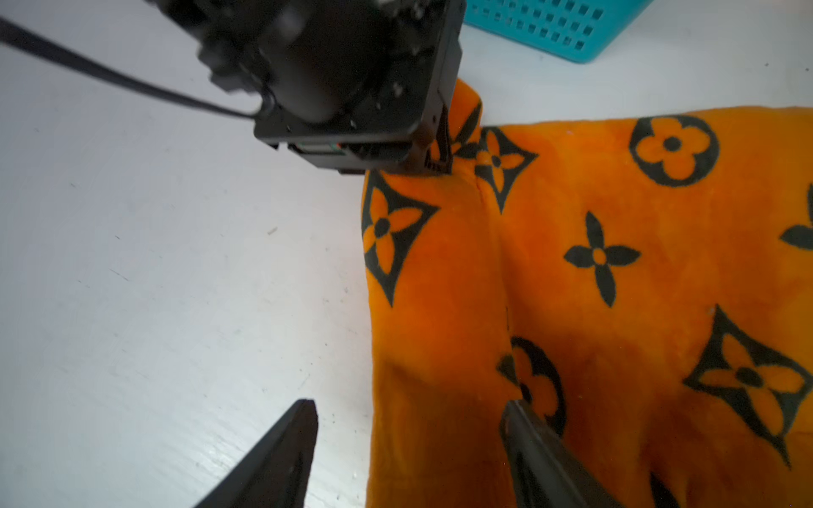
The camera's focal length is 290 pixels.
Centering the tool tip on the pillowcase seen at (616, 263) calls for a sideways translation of 139 mm to the right.
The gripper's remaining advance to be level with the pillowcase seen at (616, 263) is 105 mm.
